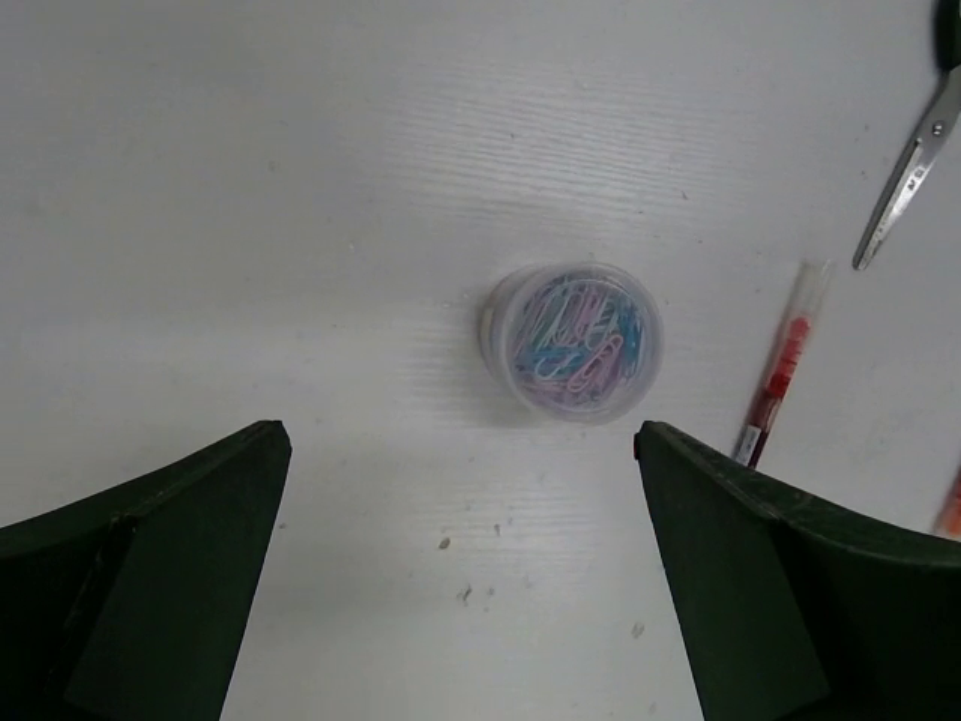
**Question:** For alignment with the scissors, would you move the gripper left or right? Answer in a sentence.
**Answer:** To line up with the scissors, the gripper must shift right.

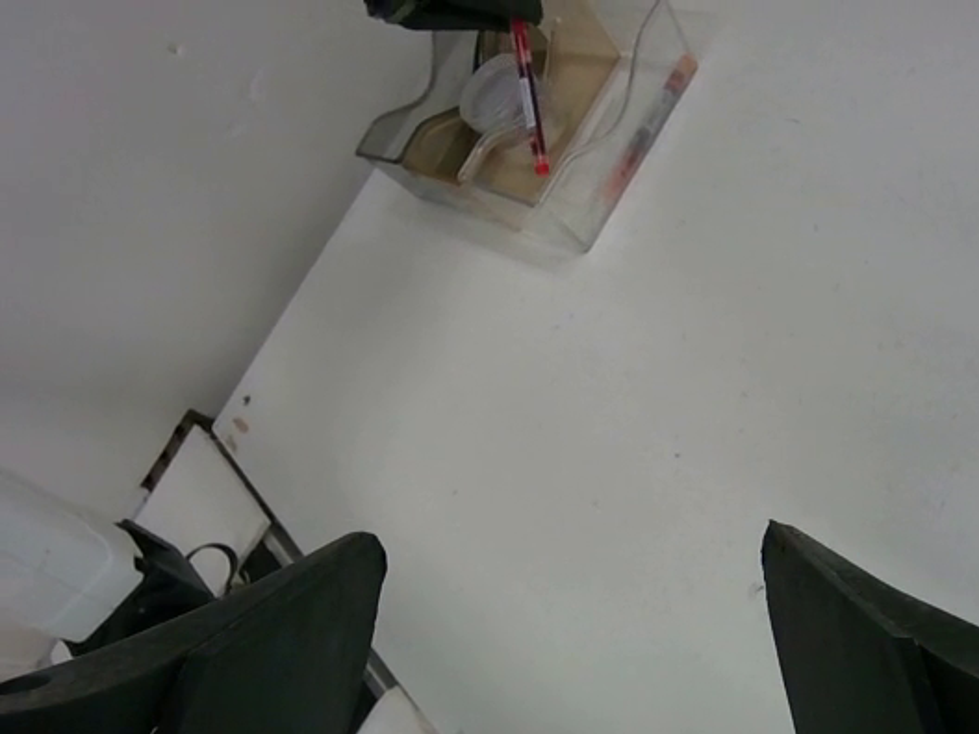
**Question:** For alignment with the red pen, would you move the gripper left or right? Answer in a sentence.
**Answer:** To line up with the red pen, the gripper must shift left.

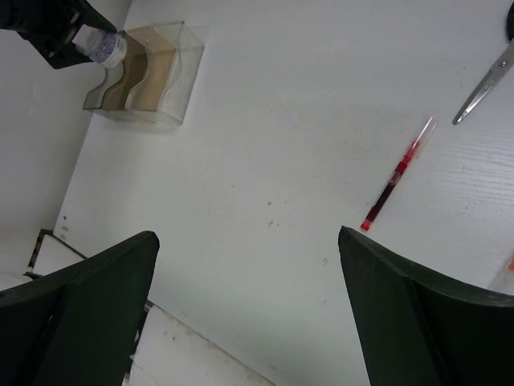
**Question:** For alignment with the scissors, would you move the gripper left or right? Answer in a sentence.
**Answer:** To line up with the scissors, the gripper must shift right.

